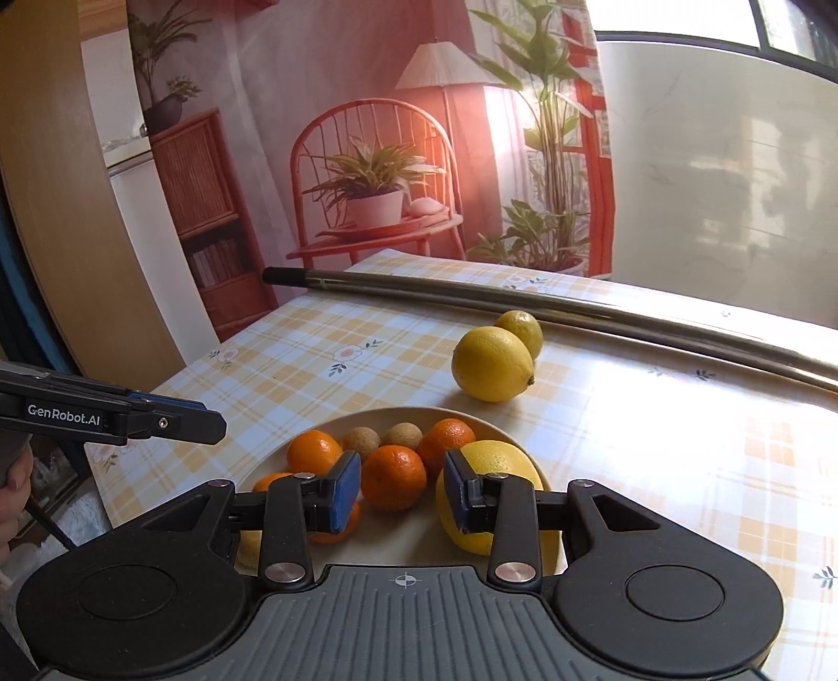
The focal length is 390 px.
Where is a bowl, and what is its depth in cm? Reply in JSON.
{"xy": [411, 537], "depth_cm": 20.8}
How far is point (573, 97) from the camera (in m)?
0.81
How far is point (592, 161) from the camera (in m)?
0.91
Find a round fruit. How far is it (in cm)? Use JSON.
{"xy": [493, 367], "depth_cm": 27.2}
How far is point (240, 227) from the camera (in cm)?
89.4
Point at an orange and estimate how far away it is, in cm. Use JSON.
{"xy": [394, 479], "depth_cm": 20.9}
